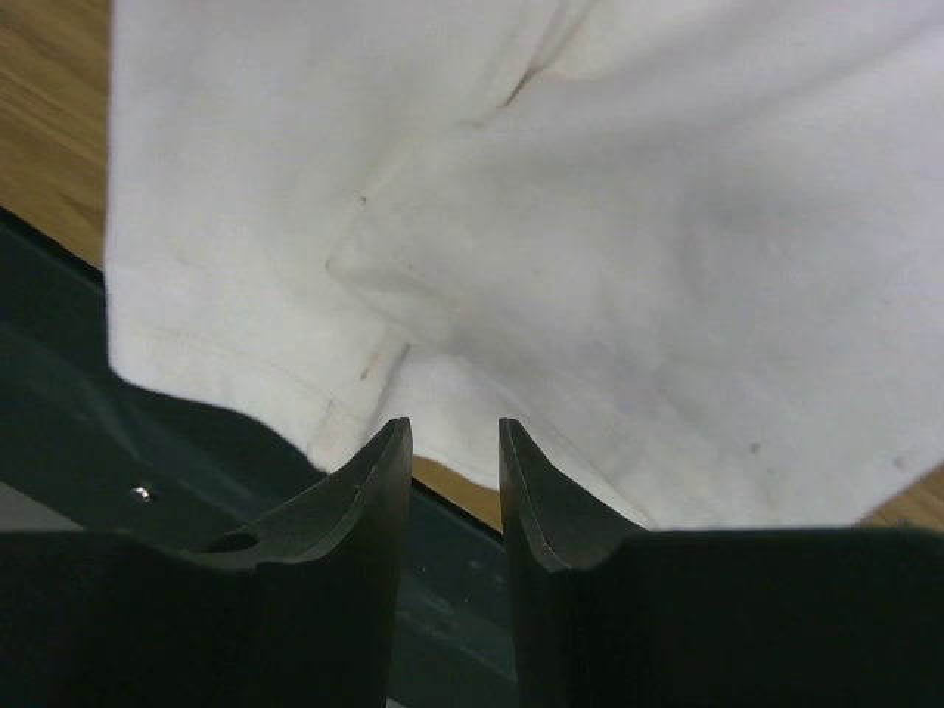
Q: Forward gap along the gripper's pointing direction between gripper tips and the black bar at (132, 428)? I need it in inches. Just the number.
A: 1.5
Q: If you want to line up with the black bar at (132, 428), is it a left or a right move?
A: left
